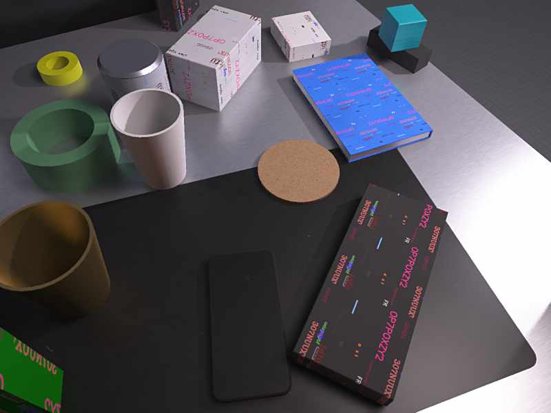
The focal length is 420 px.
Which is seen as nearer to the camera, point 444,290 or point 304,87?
point 444,290

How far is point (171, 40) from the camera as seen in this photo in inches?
27.27

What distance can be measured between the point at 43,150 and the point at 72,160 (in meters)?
0.091

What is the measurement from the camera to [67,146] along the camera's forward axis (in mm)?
551

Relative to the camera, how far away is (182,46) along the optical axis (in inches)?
22.18

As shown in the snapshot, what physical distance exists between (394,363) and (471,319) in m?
0.109

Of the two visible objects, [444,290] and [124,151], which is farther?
[124,151]

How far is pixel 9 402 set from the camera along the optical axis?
1.014 feet

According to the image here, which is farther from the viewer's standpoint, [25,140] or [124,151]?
[124,151]

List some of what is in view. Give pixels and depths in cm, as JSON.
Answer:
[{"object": "box", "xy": [300, 36], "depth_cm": 66.2}, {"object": "book", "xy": [360, 107], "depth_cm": 58.6}]

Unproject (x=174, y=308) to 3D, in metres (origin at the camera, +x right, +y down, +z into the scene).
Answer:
(-0.101, 0.103, 0.426)

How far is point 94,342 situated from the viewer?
15.91 inches

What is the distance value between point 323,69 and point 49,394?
0.525m

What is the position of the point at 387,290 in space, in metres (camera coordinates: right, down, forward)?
(0.109, 0.082, 0.415)

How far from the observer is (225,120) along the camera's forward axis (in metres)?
0.587

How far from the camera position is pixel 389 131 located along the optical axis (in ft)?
1.836

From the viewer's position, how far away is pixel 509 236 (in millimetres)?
488
